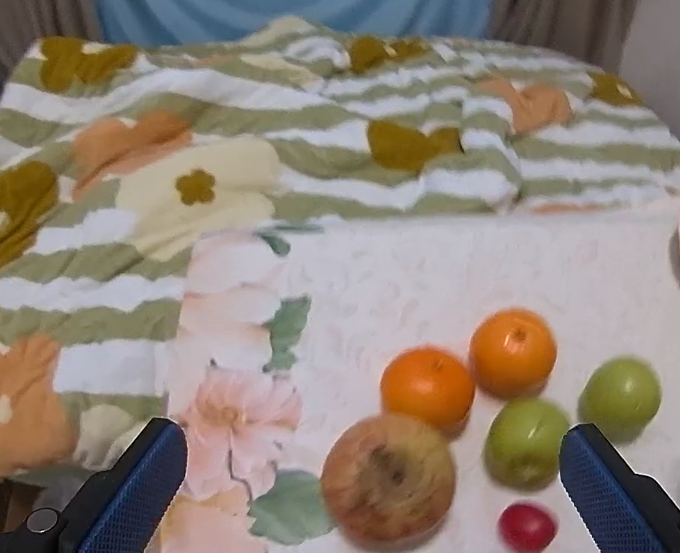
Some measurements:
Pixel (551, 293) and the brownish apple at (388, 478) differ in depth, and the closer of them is the brownish apple at (388, 478).
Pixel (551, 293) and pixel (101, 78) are 95.0 centimetres apart.
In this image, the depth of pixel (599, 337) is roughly 32.4 centimetres.
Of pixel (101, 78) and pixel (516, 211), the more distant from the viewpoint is pixel (101, 78).
